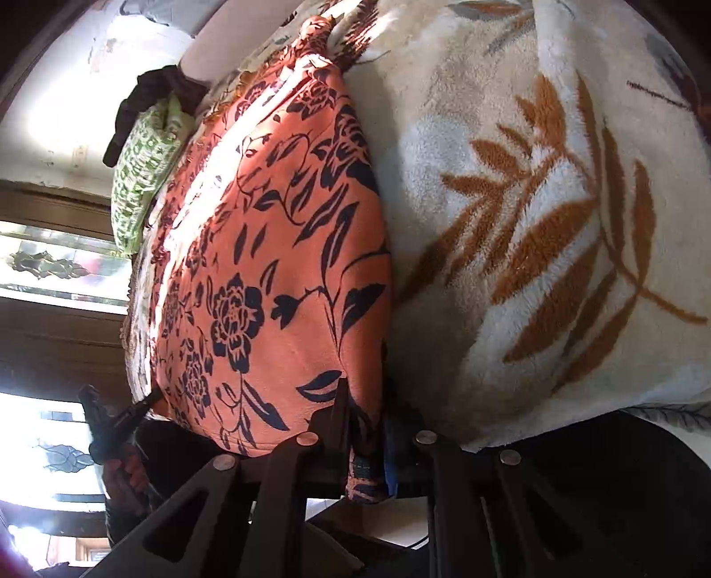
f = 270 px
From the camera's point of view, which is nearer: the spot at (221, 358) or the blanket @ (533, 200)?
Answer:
The blanket @ (533, 200).
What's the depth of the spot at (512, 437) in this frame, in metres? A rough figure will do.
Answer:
Approx. 0.09 m.
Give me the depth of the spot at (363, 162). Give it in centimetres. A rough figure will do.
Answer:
Approx. 12 cm.
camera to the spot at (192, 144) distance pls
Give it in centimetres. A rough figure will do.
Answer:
Approx. 43 cm.
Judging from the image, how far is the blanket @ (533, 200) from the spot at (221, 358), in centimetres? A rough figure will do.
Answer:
Approx. 21 cm.
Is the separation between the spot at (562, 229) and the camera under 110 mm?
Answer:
Yes.
